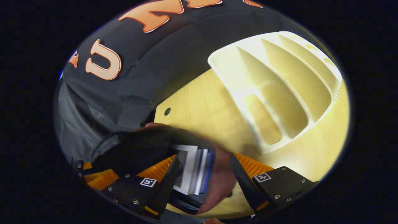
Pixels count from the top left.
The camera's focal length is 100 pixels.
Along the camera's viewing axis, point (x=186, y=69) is 465mm out.
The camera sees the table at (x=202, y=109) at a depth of 399mm.
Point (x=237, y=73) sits 235mm from the camera.
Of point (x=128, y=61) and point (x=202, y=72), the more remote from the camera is point (x=202, y=72).
